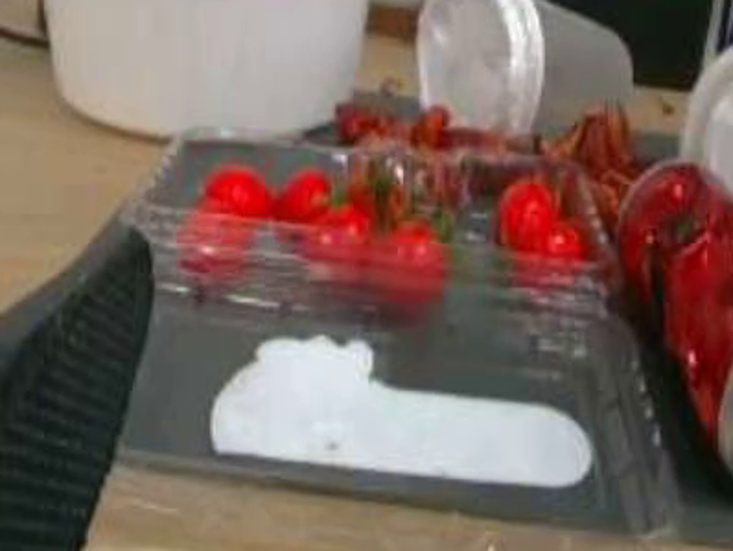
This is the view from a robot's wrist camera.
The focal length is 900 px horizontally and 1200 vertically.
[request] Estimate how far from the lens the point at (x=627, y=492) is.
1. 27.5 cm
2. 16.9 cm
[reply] 1
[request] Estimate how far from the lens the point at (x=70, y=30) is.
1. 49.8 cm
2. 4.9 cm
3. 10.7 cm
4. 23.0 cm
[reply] 1
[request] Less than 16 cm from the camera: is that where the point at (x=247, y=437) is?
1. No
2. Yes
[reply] 1
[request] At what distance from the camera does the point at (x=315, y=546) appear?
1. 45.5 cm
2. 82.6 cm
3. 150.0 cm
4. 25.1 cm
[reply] 4
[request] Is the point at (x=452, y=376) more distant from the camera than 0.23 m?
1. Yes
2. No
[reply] 1
